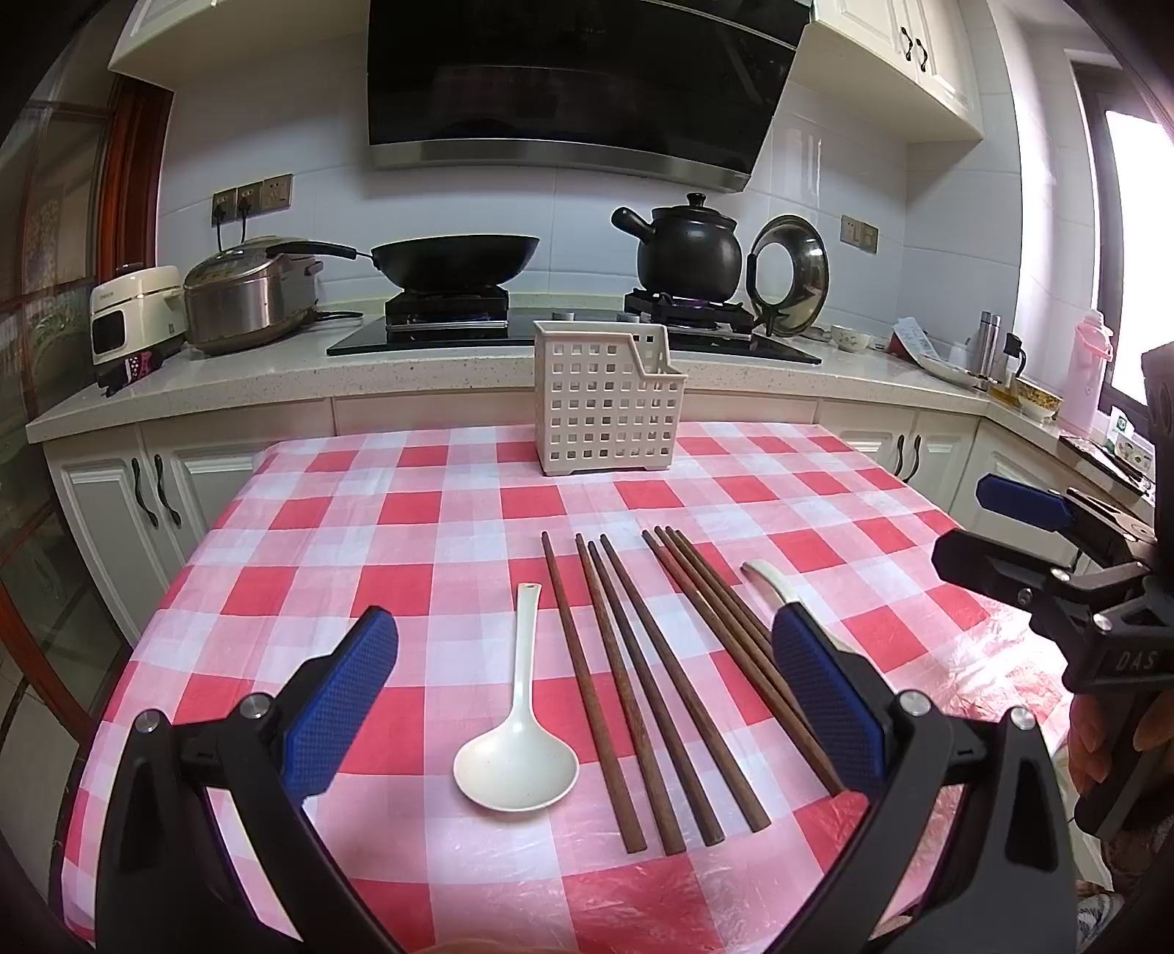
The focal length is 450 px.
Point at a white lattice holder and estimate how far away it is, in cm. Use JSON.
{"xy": [604, 400], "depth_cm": 43.9}
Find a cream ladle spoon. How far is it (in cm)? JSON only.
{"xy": [517, 734], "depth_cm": 19.8}
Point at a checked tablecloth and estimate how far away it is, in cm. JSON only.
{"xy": [352, 514], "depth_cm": 37.4}
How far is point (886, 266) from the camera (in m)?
1.168
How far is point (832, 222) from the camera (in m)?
1.078
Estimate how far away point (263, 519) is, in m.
0.350
